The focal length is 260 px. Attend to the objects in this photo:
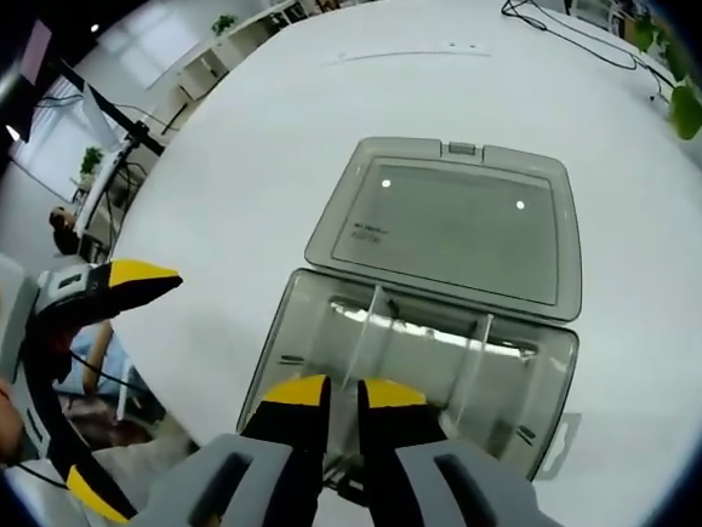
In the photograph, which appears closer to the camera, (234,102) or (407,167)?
(407,167)

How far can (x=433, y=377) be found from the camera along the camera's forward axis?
0.138 meters

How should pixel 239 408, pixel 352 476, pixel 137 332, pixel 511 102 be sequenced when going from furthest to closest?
pixel 137 332 → pixel 511 102 → pixel 239 408 → pixel 352 476

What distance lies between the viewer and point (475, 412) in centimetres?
12.0

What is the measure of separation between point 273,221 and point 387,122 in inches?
6.00

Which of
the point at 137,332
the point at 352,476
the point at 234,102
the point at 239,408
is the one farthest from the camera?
the point at 234,102

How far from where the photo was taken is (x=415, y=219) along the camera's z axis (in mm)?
157

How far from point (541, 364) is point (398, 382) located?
0.092 meters

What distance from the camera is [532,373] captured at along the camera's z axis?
0.116 metres

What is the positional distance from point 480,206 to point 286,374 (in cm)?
16.5

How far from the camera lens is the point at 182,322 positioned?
0.232 meters

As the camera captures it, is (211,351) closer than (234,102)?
Yes

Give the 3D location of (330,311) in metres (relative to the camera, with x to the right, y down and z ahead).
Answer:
(-0.014, 0.034, 0.177)

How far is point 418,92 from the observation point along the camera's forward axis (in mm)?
240

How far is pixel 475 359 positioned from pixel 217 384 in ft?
0.680

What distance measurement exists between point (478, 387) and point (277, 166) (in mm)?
279

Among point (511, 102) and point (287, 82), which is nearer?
point (511, 102)

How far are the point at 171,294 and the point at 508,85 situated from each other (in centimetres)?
47.7

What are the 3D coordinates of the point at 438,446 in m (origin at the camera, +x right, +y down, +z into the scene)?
(0.026, 0.053, 0.058)

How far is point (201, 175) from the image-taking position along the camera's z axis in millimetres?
336

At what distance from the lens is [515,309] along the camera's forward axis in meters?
0.102

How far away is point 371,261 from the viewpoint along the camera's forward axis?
0.496 ft

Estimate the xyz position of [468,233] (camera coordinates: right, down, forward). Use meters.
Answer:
(0.071, -0.018, 0.142)
